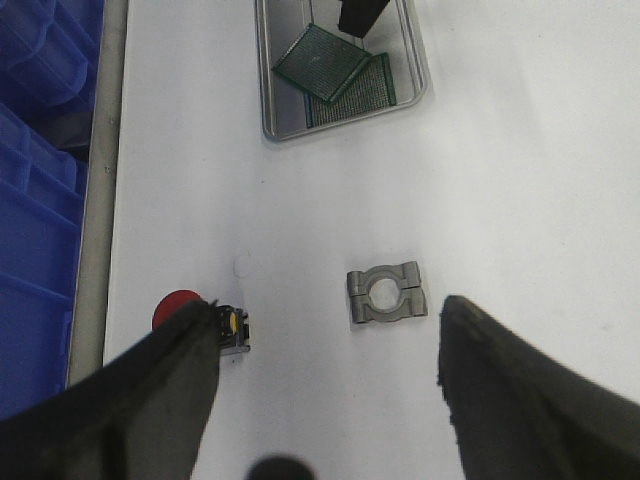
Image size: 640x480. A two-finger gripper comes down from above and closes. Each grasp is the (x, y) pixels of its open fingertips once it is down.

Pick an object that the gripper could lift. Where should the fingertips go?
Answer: [[379, 254], [394, 339]]

